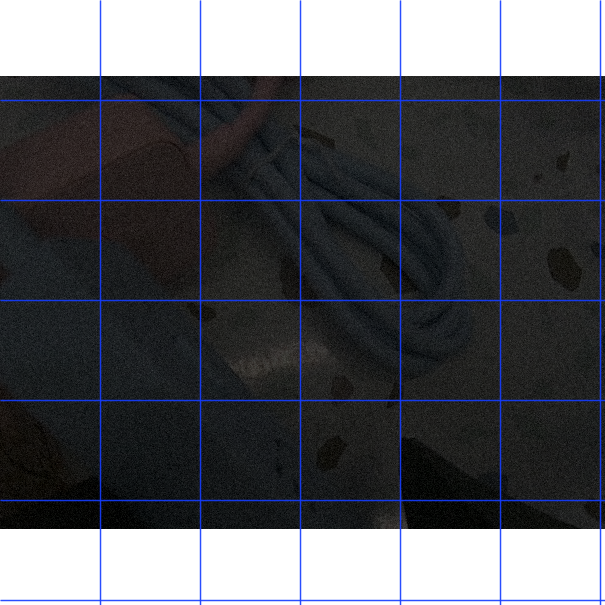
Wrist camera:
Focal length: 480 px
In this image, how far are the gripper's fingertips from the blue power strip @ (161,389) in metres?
0.069
